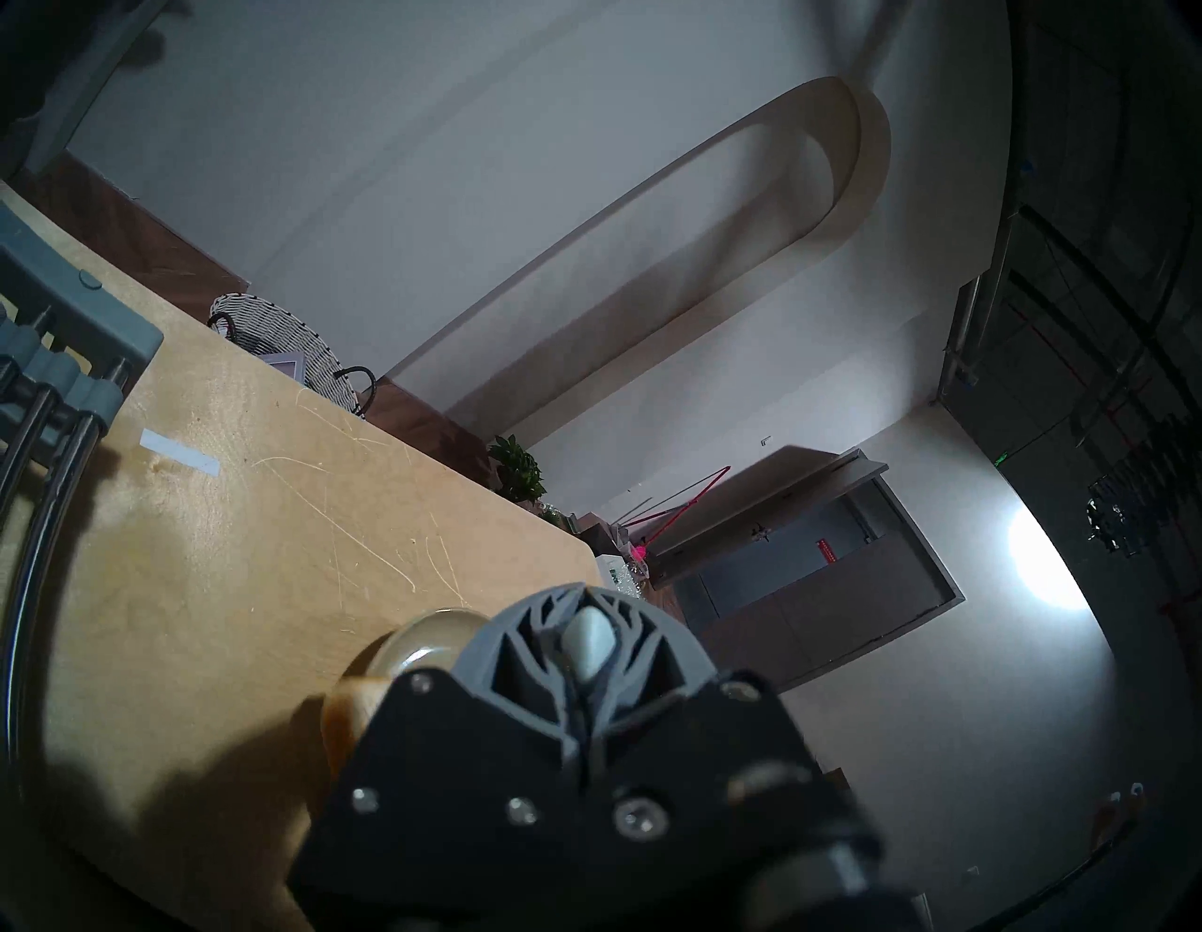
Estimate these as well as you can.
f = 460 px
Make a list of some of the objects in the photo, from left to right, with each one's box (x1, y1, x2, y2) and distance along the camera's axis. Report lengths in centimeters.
white paper strip: [140, 429, 220, 477], 19.4 cm
woven basket: [209, 293, 376, 417], 96.9 cm
beige bowl: [365, 608, 490, 679], 28.6 cm
green potted plant: [488, 435, 546, 514], 197.3 cm
gray door: [699, 532, 959, 691], 366.9 cm

